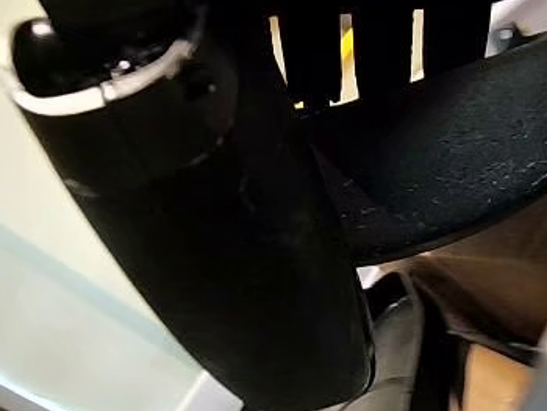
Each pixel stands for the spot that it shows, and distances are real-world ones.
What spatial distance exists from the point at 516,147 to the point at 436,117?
15 mm

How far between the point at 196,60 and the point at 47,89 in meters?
0.018

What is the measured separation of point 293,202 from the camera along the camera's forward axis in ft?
0.211

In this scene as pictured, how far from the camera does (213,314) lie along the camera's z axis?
71 mm

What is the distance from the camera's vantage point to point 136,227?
2.50 inches

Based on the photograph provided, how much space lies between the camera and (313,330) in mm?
75

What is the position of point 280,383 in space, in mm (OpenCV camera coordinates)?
(1, 29, 81)

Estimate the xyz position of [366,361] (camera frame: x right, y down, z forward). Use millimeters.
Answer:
(17, 28, 86)

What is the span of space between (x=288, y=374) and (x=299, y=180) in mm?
35

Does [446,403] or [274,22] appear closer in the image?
[274,22]

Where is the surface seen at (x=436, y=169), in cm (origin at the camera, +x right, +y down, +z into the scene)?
(2.7, -0.6, 7.6)

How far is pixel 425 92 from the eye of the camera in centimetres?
7.5

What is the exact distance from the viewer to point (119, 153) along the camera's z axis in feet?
0.189

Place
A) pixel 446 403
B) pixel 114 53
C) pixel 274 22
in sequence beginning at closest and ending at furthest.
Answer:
pixel 114 53 → pixel 274 22 → pixel 446 403

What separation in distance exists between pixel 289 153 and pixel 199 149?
0.040ft

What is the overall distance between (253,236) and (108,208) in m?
0.018

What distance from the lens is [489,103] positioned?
0.074 meters

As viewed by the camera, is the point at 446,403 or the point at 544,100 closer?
the point at 544,100

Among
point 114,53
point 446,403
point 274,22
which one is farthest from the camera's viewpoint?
point 446,403

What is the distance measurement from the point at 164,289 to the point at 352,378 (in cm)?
3.8

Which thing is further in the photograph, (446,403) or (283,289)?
(446,403)

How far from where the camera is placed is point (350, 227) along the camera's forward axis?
7.8 centimetres

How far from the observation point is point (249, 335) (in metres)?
0.074
